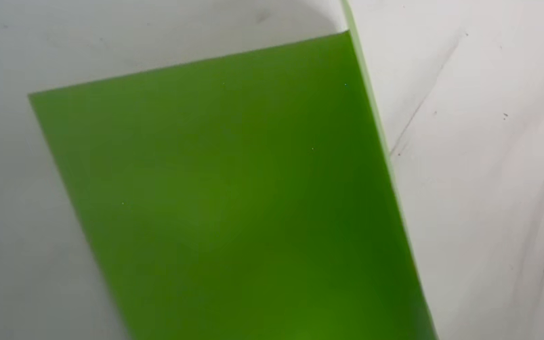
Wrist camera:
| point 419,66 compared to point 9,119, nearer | Point 9,119. |
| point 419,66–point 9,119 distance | 5.5 inches. |
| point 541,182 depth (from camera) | 9.2 inches. |
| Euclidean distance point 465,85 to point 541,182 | 3.2 inches. |
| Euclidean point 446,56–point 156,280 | 5.9 inches. |
